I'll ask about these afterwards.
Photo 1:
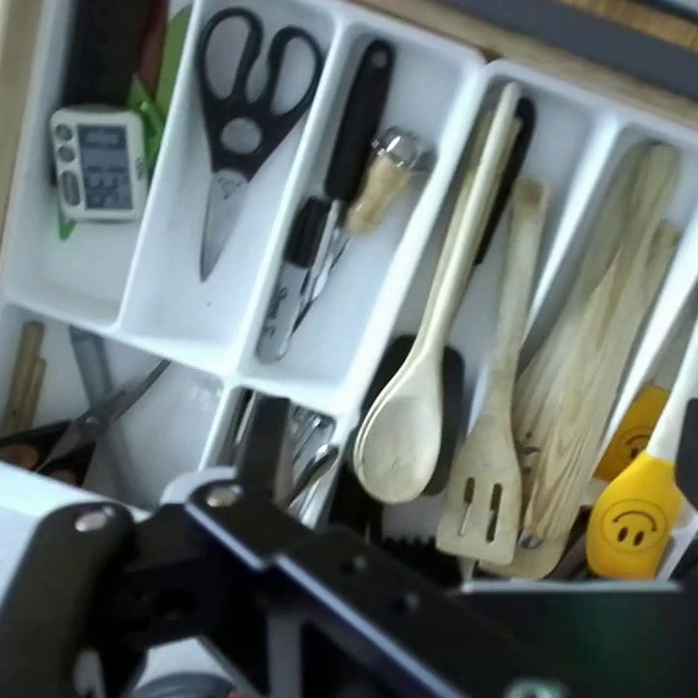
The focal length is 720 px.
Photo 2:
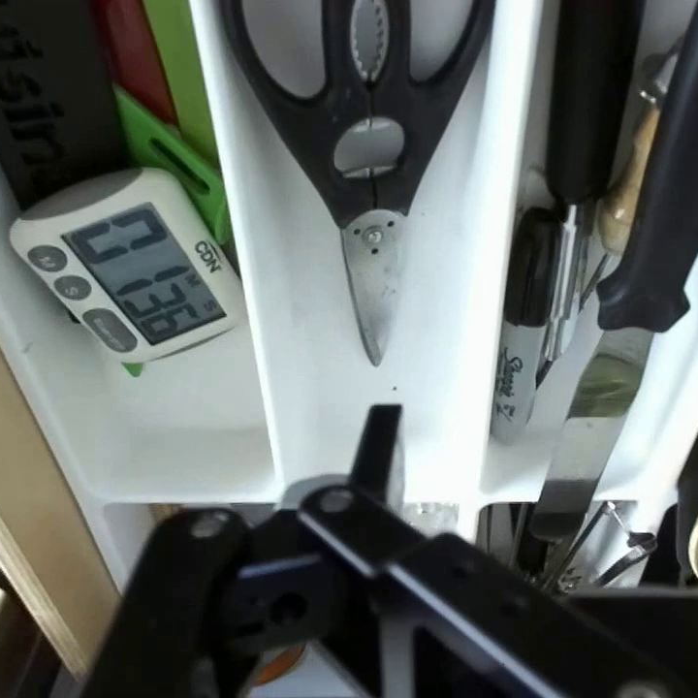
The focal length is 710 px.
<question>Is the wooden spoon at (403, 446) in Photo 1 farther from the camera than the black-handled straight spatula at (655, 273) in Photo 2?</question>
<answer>Yes.</answer>
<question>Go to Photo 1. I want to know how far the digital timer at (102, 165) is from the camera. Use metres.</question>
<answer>Roughly 0.517 m.</answer>
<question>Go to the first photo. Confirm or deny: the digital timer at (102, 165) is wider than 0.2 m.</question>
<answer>No.</answer>
